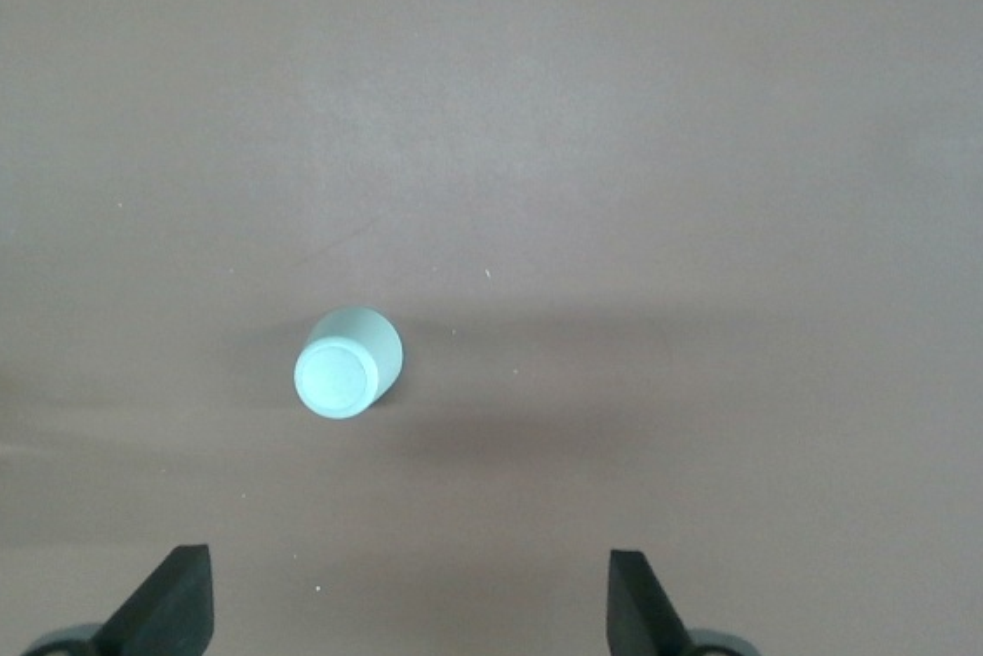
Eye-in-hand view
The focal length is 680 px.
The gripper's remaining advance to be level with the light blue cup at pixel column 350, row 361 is 279 mm.
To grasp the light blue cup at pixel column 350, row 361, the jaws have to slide left.
